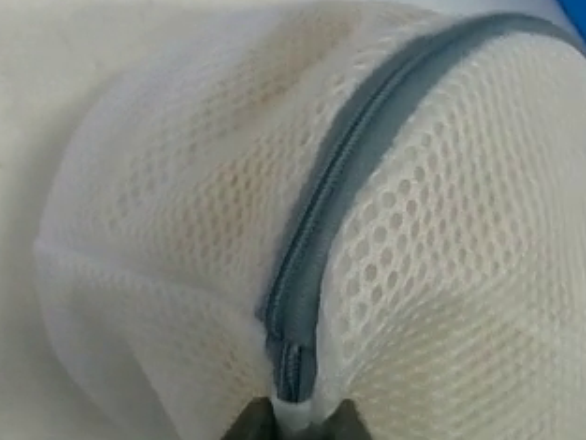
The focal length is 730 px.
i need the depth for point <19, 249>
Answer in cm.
24 centimetres.
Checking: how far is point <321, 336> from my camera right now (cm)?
About 13 centimetres from the camera.
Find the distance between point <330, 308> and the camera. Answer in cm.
The camera is 13 centimetres from point <330, 308>.
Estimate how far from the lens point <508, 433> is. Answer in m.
Estimated at 0.16 metres.
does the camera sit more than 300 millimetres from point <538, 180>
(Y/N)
N
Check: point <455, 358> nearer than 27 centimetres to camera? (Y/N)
Y
